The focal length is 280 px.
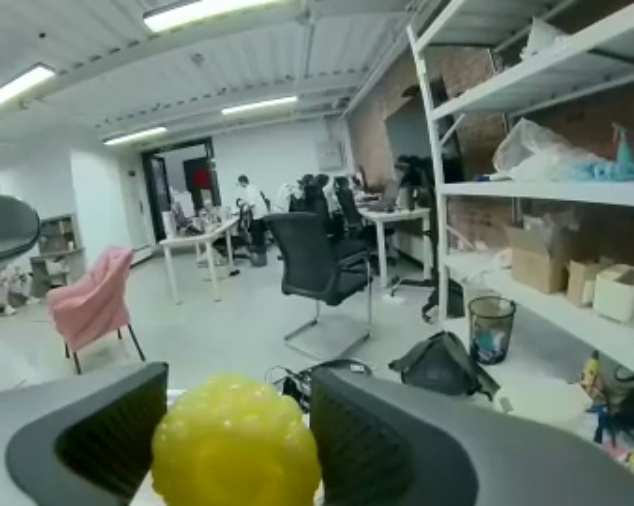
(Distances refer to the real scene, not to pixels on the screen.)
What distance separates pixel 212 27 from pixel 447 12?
2001 millimetres

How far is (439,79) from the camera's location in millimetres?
1517

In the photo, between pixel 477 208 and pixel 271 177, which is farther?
pixel 271 177

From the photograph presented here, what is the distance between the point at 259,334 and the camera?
2119 millimetres

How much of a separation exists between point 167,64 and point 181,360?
10.012 feet

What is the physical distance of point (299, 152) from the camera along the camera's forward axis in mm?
4571

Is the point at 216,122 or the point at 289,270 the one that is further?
the point at 216,122

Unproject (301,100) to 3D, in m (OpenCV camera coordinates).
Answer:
(-0.166, -2.464, 4.208)

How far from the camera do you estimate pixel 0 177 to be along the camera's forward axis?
2.658m

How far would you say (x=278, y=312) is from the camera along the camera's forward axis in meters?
2.506

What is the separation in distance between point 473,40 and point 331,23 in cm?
173.7

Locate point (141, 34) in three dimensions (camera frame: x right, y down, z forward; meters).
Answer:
(-1.470, -2.000, 1.760)

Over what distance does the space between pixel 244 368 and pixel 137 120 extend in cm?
412.7

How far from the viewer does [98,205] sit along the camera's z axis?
3520 mm

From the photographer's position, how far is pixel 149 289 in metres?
3.205

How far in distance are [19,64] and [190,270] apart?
3464mm

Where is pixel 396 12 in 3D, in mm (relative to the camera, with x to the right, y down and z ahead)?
(826, -2052, 2025)

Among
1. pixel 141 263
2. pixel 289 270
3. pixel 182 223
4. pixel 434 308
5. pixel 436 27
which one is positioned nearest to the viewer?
pixel 436 27

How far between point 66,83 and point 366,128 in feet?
12.954

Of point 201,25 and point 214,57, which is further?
point 214,57

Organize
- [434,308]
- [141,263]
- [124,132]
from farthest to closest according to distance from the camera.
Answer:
[141,263] > [124,132] > [434,308]

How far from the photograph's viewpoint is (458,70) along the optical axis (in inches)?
74.56

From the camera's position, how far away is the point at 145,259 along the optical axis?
189.90 inches
